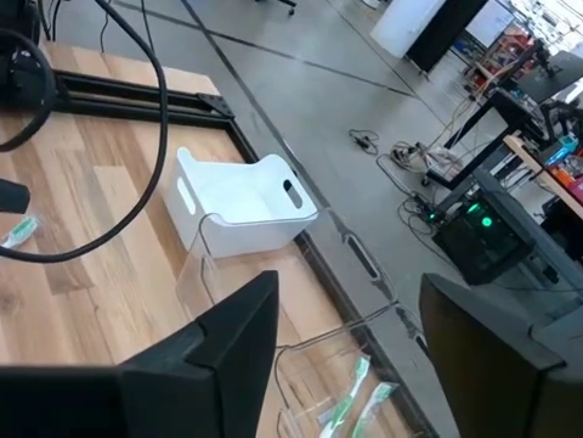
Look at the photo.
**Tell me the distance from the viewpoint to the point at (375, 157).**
3.4 m.

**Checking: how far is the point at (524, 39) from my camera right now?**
4.0 m.

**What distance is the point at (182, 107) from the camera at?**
0.7 m.

